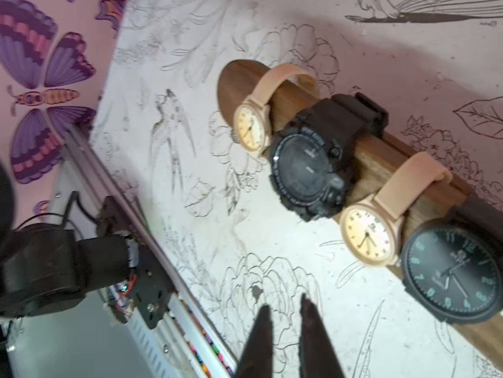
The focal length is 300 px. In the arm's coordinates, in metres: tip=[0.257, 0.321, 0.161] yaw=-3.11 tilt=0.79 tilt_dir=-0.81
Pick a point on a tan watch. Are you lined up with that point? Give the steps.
Tan watch: at (370, 218)
Spot straight below the gripper: (364, 269)
Offset right in the picture ≈ 0.006 m
Offset up in the picture ≈ 0.025 m
Picture right, in the arm's axes = (cos(yaw), sin(yaw)) = (cos(-3.11), sin(-3.11)) = (-1.000, -0.032)
Picture up, in the arm's axes = (-sin(yaw), cos(yaw)) = (0.032, -1.000)
Move = offset right × picture right + offset up × picture up = 0.006 × (-1.000, -0.032) + 0.025 × (0.032, -1.000) = (-0.005, -0.025) m
Goal = tip + move = (0.257, 0.321) + (-0.005, -0.025) = (0.252, 0.296) m
Length of the move = √((-0.005)² + (-0.025)²) = 0.025 m
Lined up (within 0.02 m)? 0.025 ≥ 0.02, so no
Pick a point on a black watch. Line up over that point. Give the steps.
Black watch: at (311, 150)
Spot straight below the gripper: (364, 269)
Offset right in the picture ≈ -0.021 m
Offset up in the picture ≈ 0.058 m
Picture right, in the arm's axes = (cos(yaw), sin(yaw)) = (cos(-3.11), sin(-3.11)) = (-1.000, -0.032)
Picture up, in the arm's axes = (-sin(yaw), cos(yaw)) = (0.032, -1.000)
Move = offset right × picture right + offset up × picture up = -0.021 × (-1.000, -0.032) + 0.058 × (0.032, -1.000) = (0.023, -0.057) m
Goal = tip + move = (0.257, 0.321) + (0.023, -0.057) = (0.280, 0.264) m
Length of the move = √(0.023² + (-0.057)²) = 0.061 m
Already lined up (within 0.02 m)? 0.061 ≥ 0.02, so no
